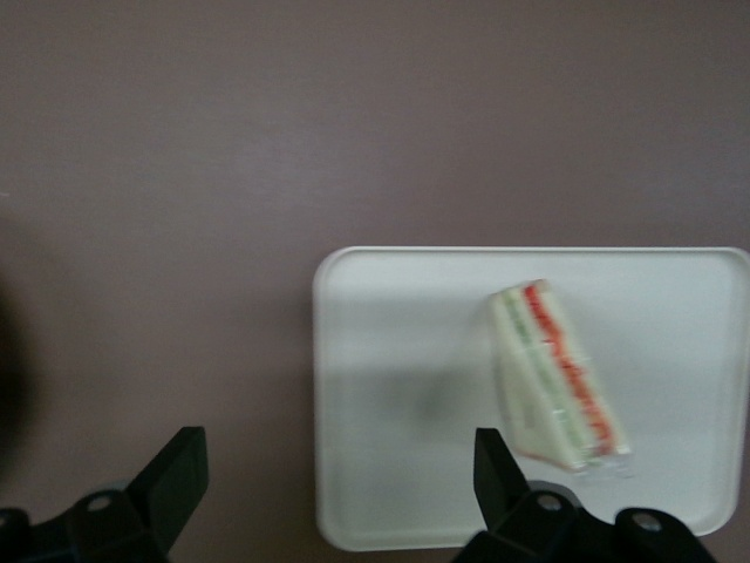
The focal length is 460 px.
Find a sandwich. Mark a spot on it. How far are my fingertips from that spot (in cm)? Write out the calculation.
Where the fingertips would meet: at (344, 433), depth ≈ 16.3 cm
Sandwich: at (558, 379), depth ≈ 32.0 cm
Forward = object depth - fingertip depth = 32.0 - 16.3 = 15.7 cm
Right of the fingertips ≈ 14.0 cm
Down from the fingertips ≈ 1.2 cm
Straight-line distance = √(forward² + right² + down²) = √(15.7² + 14.0² + 1.2²) = 21.1 cm
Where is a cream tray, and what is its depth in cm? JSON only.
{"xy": [399, 352], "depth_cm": 38.5}
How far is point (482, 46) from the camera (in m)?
0.360
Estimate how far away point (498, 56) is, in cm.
36.2
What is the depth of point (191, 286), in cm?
37.0
